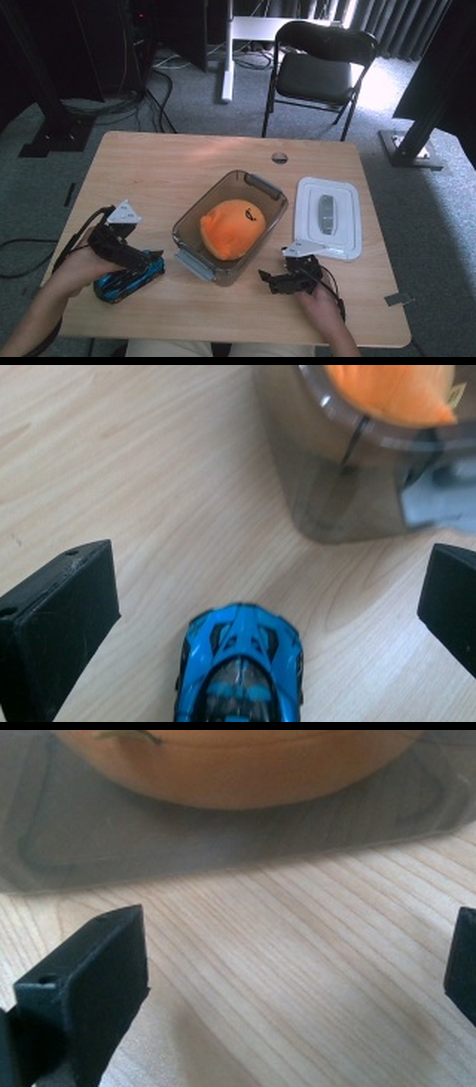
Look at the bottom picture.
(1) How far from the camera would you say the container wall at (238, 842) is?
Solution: Maybe 12.9 cm.
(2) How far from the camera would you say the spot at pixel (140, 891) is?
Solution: Maybe 14.0 cm.
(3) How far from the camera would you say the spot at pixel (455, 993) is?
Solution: Maybe 9.9 cm.
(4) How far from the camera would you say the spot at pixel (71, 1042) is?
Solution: Maybe 6.7 cm.
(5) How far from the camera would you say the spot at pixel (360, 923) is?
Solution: Maybe 12.4 cm.
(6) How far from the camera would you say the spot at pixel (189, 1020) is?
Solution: Maybe 11.2 cm.
